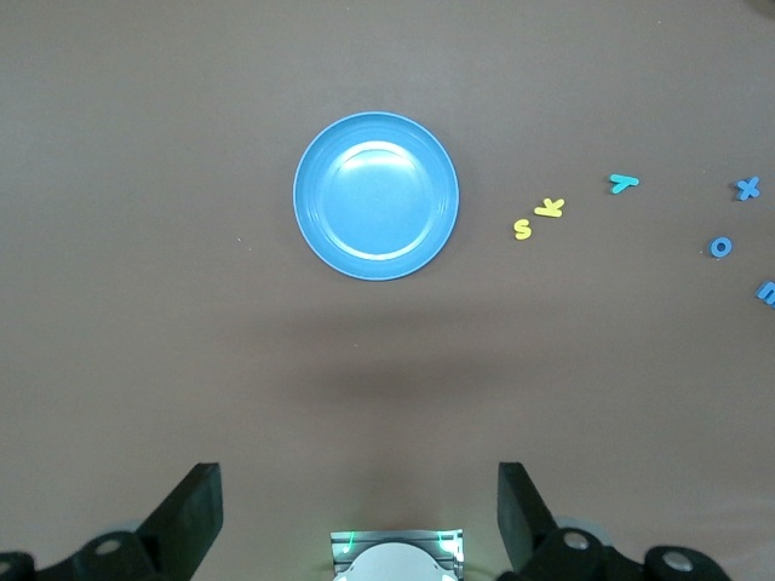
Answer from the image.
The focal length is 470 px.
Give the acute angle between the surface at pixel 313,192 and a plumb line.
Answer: 69°
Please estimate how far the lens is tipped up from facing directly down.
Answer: 12°
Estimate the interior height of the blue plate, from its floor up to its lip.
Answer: 16mm
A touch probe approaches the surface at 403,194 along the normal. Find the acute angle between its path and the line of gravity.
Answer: 1°
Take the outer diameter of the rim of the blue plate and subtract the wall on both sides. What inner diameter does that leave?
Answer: 186mm
